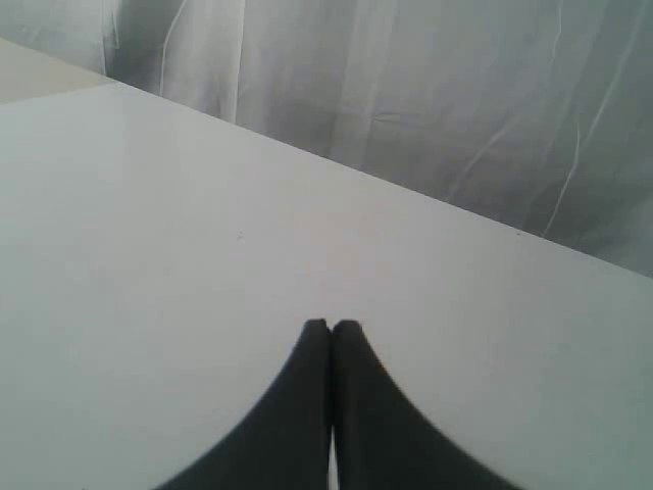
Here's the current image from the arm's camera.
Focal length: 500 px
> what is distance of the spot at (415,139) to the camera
77.2 cm
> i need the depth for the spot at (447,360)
41.7 cm
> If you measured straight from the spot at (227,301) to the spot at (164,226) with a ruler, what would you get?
12.5 cm
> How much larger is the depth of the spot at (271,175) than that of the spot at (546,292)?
9.7 cm
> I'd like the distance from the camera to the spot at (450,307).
49.0 cm
